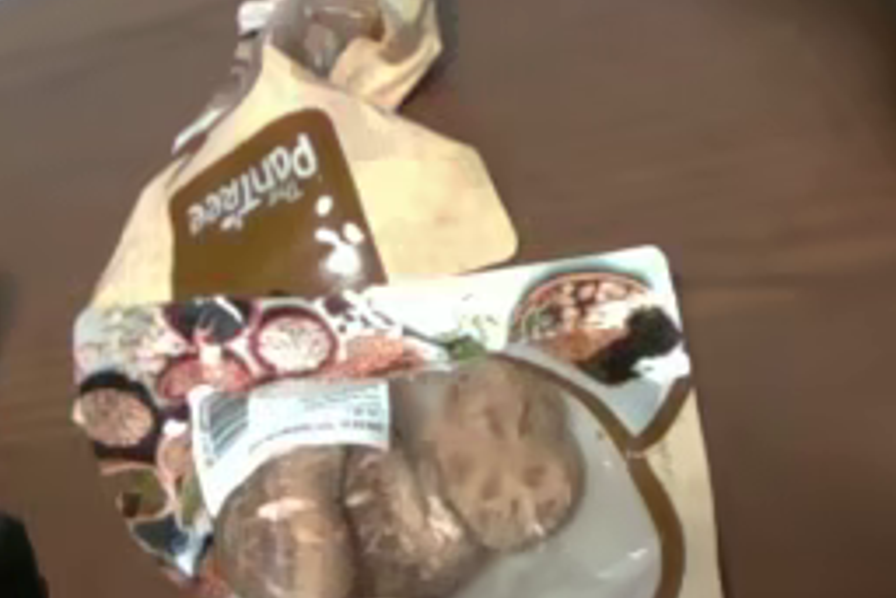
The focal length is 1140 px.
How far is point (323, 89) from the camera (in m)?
0.39
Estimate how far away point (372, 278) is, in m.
0.35
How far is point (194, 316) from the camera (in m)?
0.29
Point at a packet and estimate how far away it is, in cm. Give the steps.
Location: (435, 494)
Opposite edges: (189, 574), (712, 522)
Apparent size = √((712 − 189)² + (574 − 522)²) = 526 px
Real size ≈ 12.1 cm
Depth = focal length × real size / apparent size = 1140 × 12.1 / 526 = 26.2 cm
